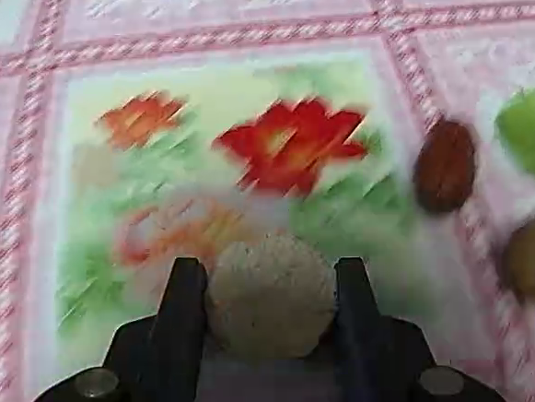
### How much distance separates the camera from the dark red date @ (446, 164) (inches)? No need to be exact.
5 in.

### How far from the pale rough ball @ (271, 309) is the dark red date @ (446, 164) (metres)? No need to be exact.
0.06 m.

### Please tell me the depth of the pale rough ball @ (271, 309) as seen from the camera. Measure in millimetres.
110 mm.

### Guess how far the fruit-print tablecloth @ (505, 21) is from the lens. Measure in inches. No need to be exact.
7 in.

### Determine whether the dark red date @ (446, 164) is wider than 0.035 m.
Nope.

